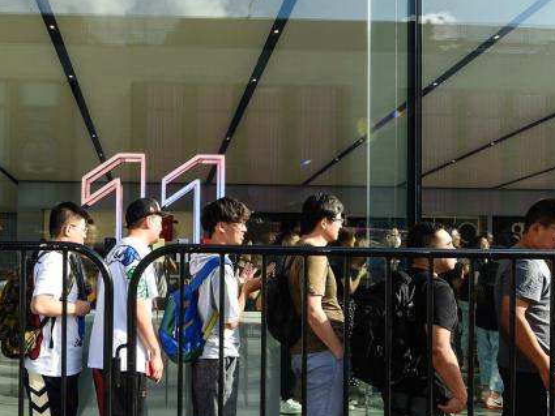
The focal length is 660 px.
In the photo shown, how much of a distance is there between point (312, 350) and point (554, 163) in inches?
196

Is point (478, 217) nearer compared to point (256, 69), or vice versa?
point (478, 217)

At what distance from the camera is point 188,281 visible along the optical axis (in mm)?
3397

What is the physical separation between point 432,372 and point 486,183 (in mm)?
5057

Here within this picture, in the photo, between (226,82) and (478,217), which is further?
(226,82)

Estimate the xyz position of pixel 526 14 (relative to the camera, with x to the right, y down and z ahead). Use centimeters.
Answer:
(203, -160, 603)

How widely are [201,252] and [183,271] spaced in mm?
110

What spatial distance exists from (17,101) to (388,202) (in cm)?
459

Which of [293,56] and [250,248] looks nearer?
[250,248]

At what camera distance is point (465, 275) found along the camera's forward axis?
5.31m

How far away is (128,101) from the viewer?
743 centimetres

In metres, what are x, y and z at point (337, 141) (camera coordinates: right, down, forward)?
(0.73, -0.85, 8.76)

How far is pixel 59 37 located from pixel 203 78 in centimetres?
179

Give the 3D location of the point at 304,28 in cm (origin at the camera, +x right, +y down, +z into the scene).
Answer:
(24, -181, 686)

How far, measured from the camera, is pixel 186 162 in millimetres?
7546

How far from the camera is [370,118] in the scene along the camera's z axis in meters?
5.72

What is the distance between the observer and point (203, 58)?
728 centimetres

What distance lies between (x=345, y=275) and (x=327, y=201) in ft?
2.83

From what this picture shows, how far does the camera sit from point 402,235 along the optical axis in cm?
516

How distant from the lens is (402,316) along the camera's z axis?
10.0ft

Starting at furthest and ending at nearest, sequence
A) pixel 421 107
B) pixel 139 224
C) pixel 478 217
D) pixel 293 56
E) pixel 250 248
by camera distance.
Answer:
1. pixel 293 56
2. pixel 478 217
3. pixel 421 107
4. pixel 139 224
5. pixel 250 248

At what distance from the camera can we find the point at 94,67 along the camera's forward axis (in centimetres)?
703

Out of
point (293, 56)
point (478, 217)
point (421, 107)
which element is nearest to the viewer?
point (421, 107)
